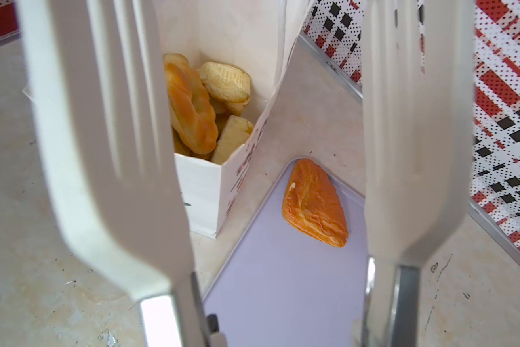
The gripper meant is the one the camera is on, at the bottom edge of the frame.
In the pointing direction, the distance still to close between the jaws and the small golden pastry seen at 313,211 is 27.7 centimetres.
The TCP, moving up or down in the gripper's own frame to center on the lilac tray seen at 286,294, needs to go 23.2 centimetres down.
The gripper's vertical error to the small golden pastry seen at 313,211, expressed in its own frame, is 13.5 centimetres down.
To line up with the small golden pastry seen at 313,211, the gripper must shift right.
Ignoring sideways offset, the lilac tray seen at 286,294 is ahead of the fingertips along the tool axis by 21.8 centimetres.
